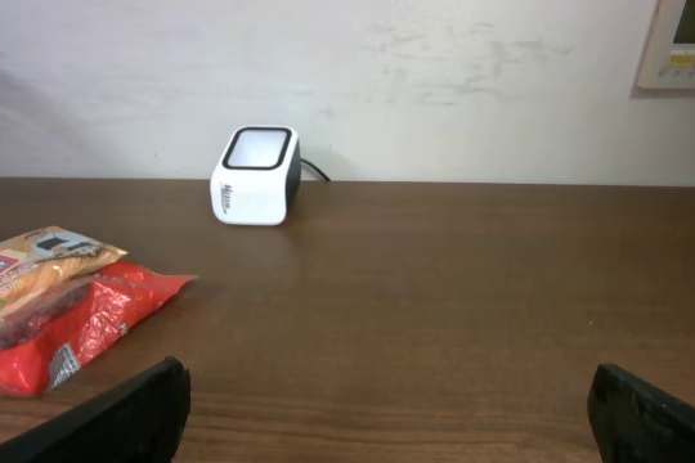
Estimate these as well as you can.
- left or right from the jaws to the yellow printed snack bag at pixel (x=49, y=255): left
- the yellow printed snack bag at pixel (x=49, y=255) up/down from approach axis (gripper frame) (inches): 4 down
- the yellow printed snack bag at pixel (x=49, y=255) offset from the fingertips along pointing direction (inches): 10
